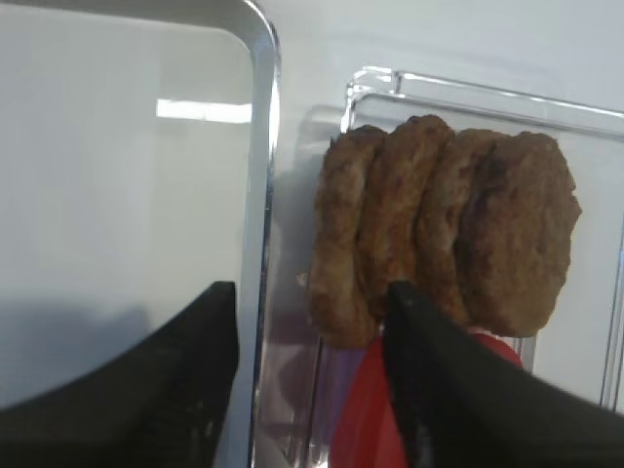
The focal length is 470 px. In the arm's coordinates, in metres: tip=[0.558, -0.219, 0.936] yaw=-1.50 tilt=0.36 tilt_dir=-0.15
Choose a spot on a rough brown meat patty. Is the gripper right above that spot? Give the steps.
Rough brown meat patty: at (343, 321)
Going straight down, the gripper lands at: (304, 292)
Offset right in the picture ~ 0.013 m
Offset up in the picture ~ -0.011 m
Picture right, in the arm's axes = (cos(yaw), sin(yaw)) = (cos(-1.50), sin(-1.50)) = (0.071, -0.997)
Picture up, in the arm's axes = (-sin(yaw), cos(yaw)) = (0.997, 0.071)
Move = offset right * picture right + offset up * picture up = 0.013 * (0.071, -0.997) + (-0.011) * (0.997, 0.071) = (-0.010, -0.014) m
Goal = tip + move = (0.558, -0.219) + (-0.010, -0.014) = (0.548, -0.233) m
Length of the move = sqrt((-0.010)**2 + (-0.014)**2) = 0.017 m
Lined up (within 0.02 m)? 0.017 < 0.02, so yes
